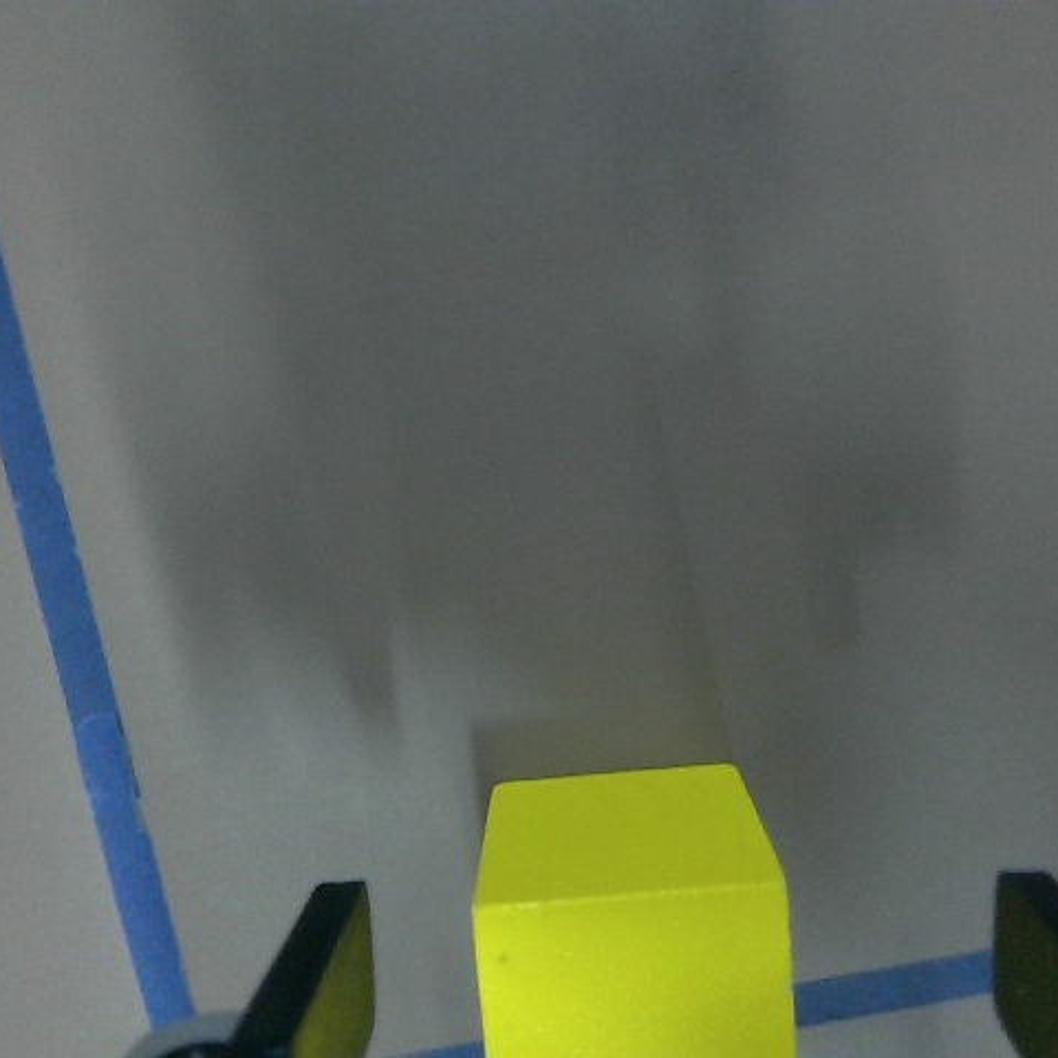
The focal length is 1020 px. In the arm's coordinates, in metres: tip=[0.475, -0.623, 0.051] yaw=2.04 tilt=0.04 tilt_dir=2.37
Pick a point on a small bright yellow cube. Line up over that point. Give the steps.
Small bright yellow cube: at (638, 918)
Going straight down, the gripper lands at: (675, 899)
Gap right in the picture ≈ -0.007 m
Gap up in the picture ≈ -0.002 m
Picture right, in the arm's axes = (cos(yaw), sin(yaw)) = (cos(2.04), sin(2.04)) = (-0.452, 0.892)
Picture up, in the arm's axes = (-sin(yaw), cos(yaw)) = (-0.892, -0.452)
Move = gap right · picture right + gap up · picture up = -0.007 · (-0.452, 0.892) + (-0.002) · (-0.892, -0.452) = (0.005, -0.005) m
New position = tip + move = (0.475, -0.623) + (0.005, -0.005) = (0.480, -0.628) m
Length of the move = √(0.005² + (-0.005)²) = 0.007 m
Lined up before moving (within 0.02 m)? 0.007 < 0.02, so yes
